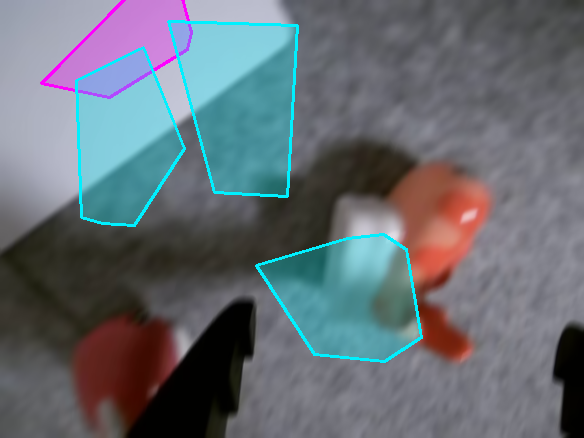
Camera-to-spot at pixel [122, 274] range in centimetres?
12.8
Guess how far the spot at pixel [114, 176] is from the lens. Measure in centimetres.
11.4
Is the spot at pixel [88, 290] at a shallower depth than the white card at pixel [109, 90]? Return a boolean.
false
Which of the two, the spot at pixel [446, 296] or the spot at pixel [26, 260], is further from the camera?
spot at pixel [446, 296]
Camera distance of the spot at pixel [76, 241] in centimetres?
12.0
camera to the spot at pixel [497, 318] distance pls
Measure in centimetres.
16.9
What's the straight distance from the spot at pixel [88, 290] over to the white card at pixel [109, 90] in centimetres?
10.8
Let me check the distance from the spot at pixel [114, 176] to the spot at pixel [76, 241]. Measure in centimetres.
4.2
